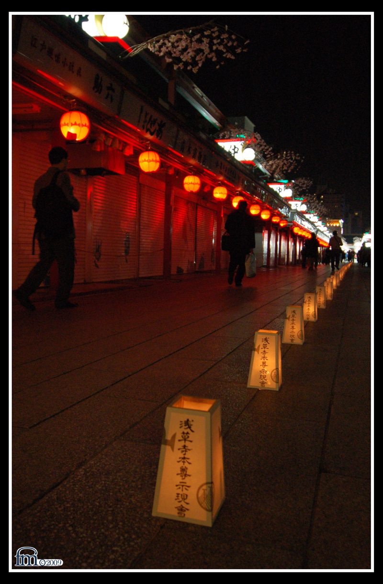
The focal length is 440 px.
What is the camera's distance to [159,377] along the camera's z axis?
12.8ft

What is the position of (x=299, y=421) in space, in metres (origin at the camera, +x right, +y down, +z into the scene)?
(0.73, 0.87, 2.95)

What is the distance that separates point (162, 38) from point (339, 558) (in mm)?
11230

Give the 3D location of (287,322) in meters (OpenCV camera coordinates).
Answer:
(1.18, 0.37, 5.34)

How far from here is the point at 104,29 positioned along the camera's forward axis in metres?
10.1

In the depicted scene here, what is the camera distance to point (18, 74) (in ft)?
23.6

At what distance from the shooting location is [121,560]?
1600mm

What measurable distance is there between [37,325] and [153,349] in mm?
2139

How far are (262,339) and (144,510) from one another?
1978 mm

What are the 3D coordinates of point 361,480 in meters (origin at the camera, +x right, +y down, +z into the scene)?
(0.85, 0.94, 2.18)

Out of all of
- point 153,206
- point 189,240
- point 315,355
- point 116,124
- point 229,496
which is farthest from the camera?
point 189,240

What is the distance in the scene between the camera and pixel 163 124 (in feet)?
39.7

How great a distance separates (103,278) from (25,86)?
24.4 ft

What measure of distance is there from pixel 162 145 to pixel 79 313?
6.82m

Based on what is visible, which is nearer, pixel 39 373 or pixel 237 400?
pixel 237 400

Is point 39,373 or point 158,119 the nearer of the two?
point 39,373

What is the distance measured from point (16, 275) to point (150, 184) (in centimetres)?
830

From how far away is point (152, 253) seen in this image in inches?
694

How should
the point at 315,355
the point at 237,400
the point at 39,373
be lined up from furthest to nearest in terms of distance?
the point at 315,355 → the point at 39,373 → the point at 237,400

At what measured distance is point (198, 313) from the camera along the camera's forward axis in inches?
314

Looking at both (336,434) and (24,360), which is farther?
(24,360)

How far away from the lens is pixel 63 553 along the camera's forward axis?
165 centimetres

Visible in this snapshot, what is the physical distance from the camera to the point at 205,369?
4207 mm
